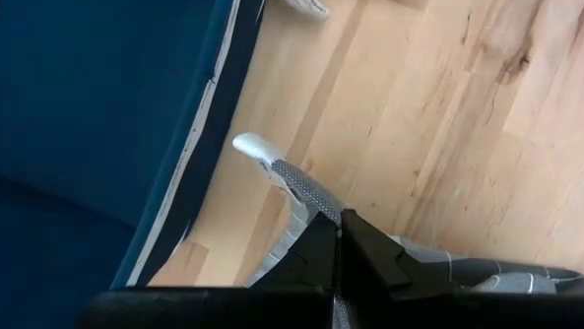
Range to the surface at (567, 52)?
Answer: ~23.6 cm
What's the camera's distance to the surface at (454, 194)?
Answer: ~24.4 cm
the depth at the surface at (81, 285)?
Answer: ~20.4 cm
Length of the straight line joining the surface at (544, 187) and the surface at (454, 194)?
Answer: ~6.6 cm
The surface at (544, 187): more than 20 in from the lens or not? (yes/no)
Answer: no
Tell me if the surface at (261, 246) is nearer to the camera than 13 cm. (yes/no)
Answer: no
